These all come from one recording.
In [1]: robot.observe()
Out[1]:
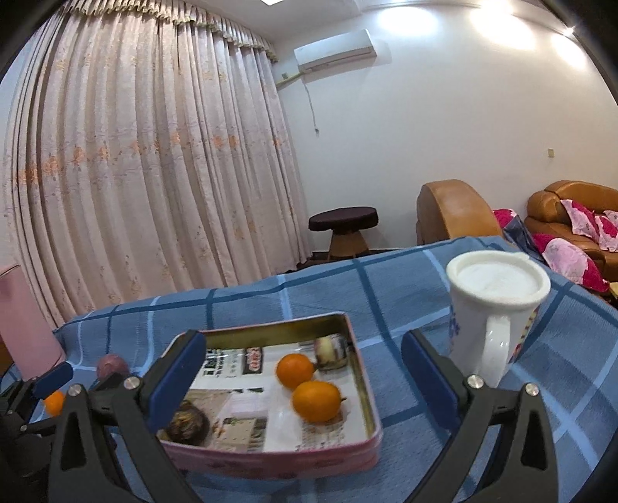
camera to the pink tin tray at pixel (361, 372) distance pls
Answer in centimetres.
I'd say 15.9 centimetres.
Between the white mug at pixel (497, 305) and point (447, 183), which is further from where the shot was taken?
Point (447, 183) lies farther out.
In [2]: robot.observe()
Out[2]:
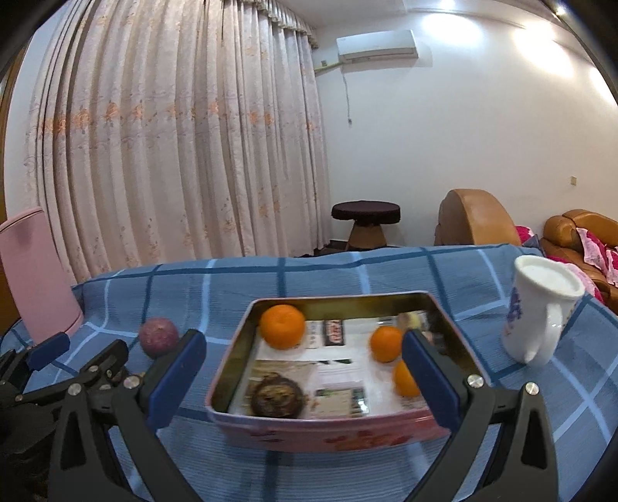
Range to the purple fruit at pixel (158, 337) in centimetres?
Estimated at 21.1 centimetres.
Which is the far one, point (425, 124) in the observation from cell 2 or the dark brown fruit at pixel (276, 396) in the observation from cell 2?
The more distant is point (425, 124) in the observation from cell 2.
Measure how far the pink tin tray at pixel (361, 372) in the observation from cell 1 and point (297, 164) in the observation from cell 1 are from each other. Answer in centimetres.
About 255.7 centimetres.
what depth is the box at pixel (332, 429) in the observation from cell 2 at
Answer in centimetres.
Looks like 11.8 centimetres.
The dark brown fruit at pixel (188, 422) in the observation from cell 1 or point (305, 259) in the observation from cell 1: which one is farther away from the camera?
Point (305, 259) in the observation from cell 1 is the farther one.
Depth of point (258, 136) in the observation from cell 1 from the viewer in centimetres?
About 187.0 centimetres.
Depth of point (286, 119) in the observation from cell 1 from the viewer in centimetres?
Maybe 224.8 centimetres.
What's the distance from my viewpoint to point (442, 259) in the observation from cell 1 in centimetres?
It's about 29.0 centimetres away.
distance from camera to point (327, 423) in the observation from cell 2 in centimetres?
11.6 centimetres or so.
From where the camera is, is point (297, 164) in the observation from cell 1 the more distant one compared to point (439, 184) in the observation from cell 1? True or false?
True
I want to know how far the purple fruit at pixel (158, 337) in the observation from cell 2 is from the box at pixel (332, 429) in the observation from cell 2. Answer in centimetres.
Approximately 19.7 centimetres.
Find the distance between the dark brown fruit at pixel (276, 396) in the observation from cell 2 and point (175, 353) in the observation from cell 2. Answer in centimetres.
It's about 10.2 centimetres.
